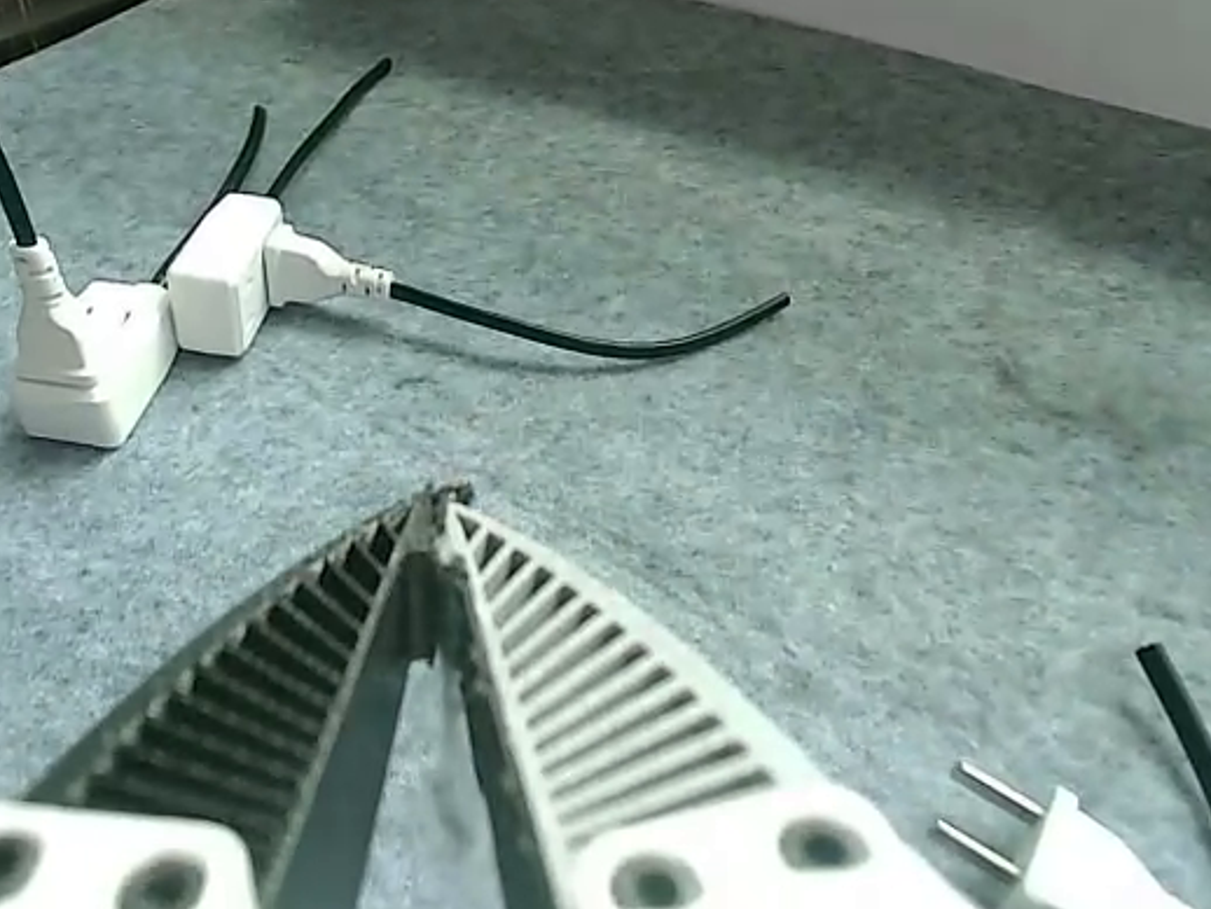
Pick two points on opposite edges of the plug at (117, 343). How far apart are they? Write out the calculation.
Physical size ≈ 4.4 cm
Opposite edges: (17, 343), (174, 343)
Size in the image = 174 − 17 = 157 px
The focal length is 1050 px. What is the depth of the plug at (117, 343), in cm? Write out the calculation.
Depth = focal length × physical size ÷ size in the image = 1050 × 4.4 ÷ 157 = 29.4 cm
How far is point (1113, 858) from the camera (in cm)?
18.3
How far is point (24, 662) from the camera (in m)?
0.232
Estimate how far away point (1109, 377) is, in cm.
29.0
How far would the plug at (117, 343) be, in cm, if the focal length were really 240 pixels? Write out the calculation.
Depth = focal length × physical size ÷ size in the image = 240 × 4.4 ÷ 157 = 6.7 cm
